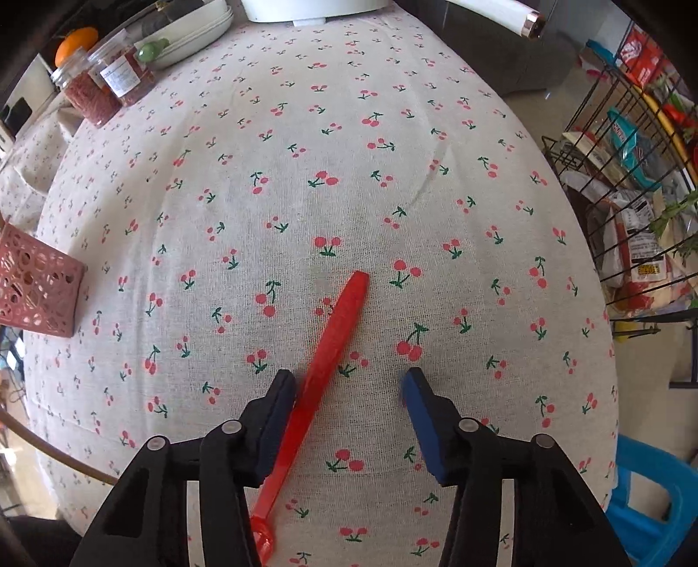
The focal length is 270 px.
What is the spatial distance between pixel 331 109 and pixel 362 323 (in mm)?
159

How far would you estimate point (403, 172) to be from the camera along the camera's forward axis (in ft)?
0.48

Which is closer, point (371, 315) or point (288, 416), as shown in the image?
point (288, 416)

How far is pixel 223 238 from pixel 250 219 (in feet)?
0.06

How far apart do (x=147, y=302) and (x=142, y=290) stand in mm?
10

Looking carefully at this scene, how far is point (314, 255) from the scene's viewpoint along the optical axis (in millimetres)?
137

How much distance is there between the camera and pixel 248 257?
0.14m

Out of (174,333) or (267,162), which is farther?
(267,162)

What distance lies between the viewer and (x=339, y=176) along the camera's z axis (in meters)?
0.15

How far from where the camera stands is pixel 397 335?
0.13 metres

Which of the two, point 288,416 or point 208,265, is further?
point 208,265

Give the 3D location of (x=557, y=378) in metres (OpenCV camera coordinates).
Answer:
(0.115, 0.040, 0.114)

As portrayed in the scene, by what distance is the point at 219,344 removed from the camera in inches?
5.08

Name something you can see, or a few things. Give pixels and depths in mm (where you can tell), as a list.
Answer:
- red plastic utensil (336, 336): 125 mm
- blue stool (646, 502)

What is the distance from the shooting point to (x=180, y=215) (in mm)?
146

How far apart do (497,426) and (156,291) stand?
0.685 ft

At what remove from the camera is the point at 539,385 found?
4.50 inches

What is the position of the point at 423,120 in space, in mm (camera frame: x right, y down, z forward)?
(52, -135, 155)
